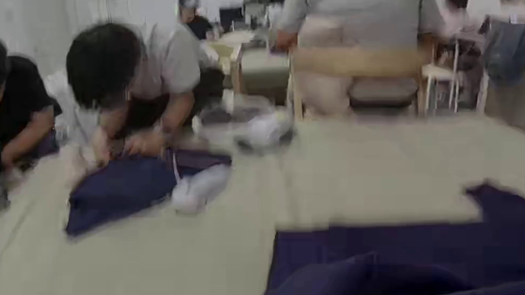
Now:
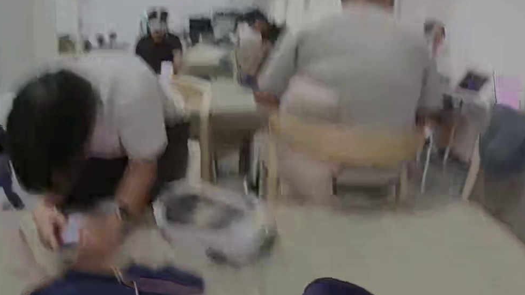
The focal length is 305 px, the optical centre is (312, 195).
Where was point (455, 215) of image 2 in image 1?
[467, 121]
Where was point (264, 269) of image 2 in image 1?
[284, 154]
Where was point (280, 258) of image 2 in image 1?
[299, 150]
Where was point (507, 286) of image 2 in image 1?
[518, 170]
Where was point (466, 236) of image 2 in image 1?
[479, 138]
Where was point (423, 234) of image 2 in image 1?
[436, 136]
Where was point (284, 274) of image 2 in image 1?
[303, 158]
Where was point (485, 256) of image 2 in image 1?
[496, 151]
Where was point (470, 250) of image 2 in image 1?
[482, 146]
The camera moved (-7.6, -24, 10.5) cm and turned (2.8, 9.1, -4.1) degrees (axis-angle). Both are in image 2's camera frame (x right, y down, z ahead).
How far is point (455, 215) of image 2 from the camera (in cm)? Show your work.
Same point in image 1: (467, 121)
Lens distortion: too large to triangulate
Estimated depth ≈ 101.4 cm
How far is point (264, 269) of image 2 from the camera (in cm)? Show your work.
Same point in image 1: (284, 154)
Lens distortion: small
With the camera's turn undone = (284, 154) rotated by (-2.8, -9.1, 4.1) degrees = (237, 165)
Disparity in y = 165 − 269 = -104 px
Pixels from centre = 165 − 195 = -30 px
Depth = (focal length × move down − pixels from centre × move ahead) / disparity = (305 × (-24) − (-30) × 10.5) / (-104) = (-7320 − (-315)) / (-104) = -7005 / (-104) = 67.4 cm
